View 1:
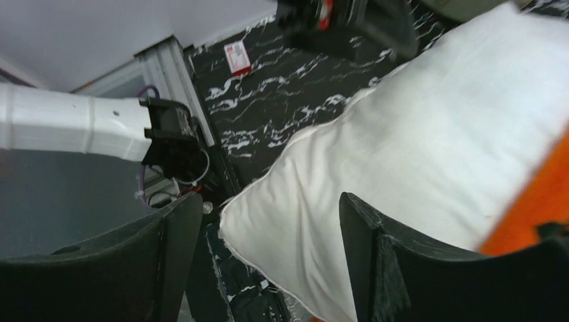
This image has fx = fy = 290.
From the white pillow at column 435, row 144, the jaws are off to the left as seen in the photo.
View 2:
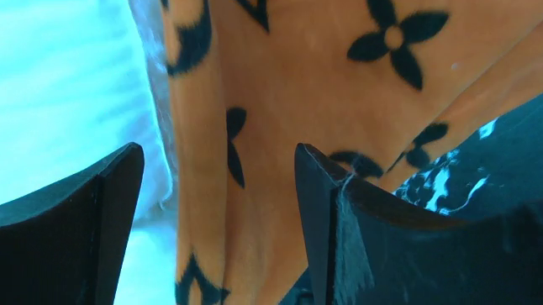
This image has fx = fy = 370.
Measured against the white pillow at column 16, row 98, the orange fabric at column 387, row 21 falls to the right in the image.
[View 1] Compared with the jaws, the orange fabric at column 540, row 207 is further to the right in the image.
